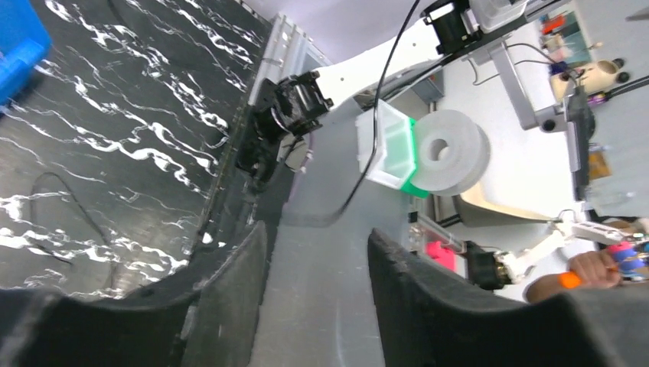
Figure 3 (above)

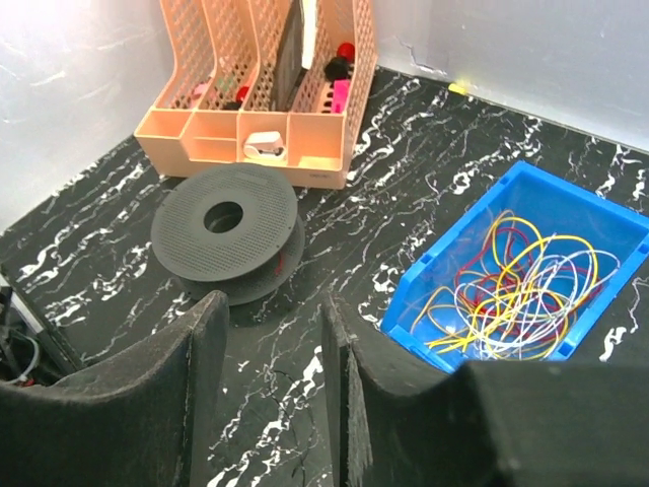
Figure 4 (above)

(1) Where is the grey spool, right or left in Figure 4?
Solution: Left
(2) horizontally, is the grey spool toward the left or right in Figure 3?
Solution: Right
